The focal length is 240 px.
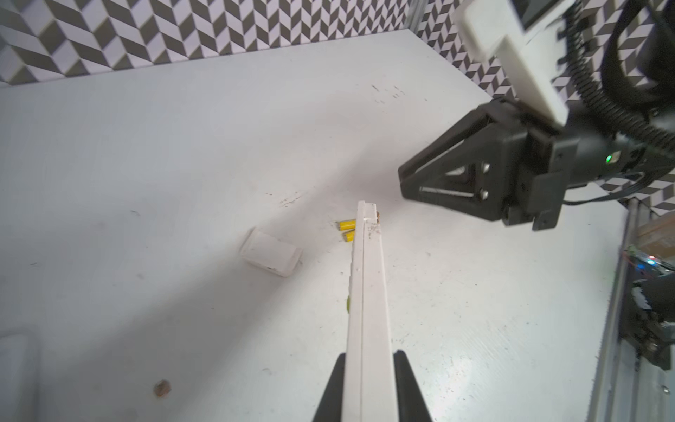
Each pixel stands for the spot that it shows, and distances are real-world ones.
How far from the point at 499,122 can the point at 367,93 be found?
367mm

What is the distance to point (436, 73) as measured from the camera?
0.60 meters

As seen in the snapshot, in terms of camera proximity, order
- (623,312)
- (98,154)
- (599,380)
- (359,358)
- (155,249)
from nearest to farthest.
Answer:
(359,358), (155,249), (98,154), (599,380), (623,312)

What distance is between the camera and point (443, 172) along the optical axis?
17.6cm

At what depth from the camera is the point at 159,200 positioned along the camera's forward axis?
25.9cm

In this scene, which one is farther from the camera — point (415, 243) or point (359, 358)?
point (415, 243)

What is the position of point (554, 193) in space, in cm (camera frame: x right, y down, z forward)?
(11.9, -2.3, 15.0)

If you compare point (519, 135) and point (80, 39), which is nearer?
point (519, 135)

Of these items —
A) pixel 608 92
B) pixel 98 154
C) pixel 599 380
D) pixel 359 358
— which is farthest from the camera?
pixel 599 380

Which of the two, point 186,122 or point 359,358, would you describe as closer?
point 359,358

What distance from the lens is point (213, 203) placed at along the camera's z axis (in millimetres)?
274

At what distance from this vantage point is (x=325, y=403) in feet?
0.21

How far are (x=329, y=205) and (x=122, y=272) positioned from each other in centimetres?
21.3

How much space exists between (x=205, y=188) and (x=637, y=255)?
713 mm

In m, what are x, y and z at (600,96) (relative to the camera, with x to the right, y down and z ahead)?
(0.143, -0.078, 0.145)

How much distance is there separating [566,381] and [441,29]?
2.678 ft

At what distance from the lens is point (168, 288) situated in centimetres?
22.1

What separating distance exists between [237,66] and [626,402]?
725 millimetres

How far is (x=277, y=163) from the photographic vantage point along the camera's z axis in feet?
1.07

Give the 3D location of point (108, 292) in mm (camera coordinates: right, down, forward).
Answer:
(-225, 50, 208)

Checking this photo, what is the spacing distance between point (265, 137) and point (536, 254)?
17.61 inches

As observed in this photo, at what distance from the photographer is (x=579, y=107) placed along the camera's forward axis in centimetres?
15.7

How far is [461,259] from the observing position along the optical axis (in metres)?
0.33
